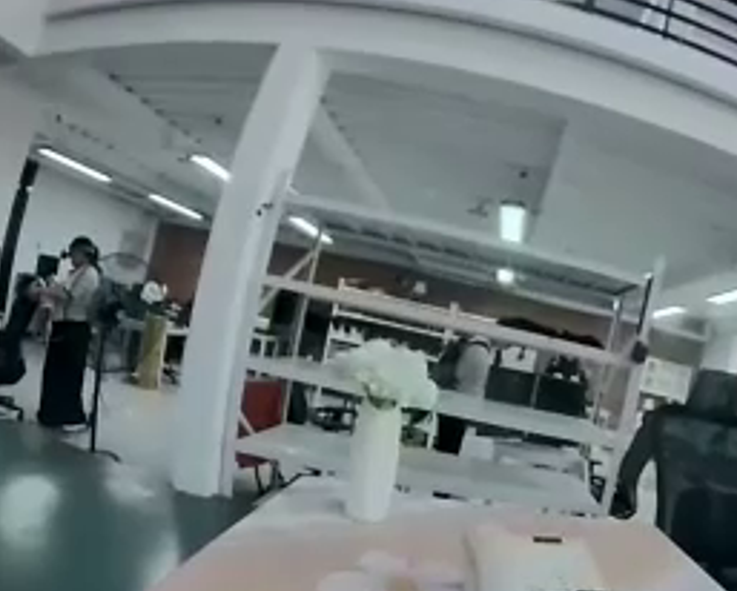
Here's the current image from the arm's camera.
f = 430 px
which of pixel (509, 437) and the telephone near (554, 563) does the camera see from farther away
pixel (509, 437)

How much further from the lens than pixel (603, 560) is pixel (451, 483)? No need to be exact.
1.5 m

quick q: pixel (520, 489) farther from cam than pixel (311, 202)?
no

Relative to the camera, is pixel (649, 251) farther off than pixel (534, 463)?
yes

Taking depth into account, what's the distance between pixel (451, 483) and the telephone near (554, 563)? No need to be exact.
1.8 m

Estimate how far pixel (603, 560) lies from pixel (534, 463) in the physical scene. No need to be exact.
2.2 m

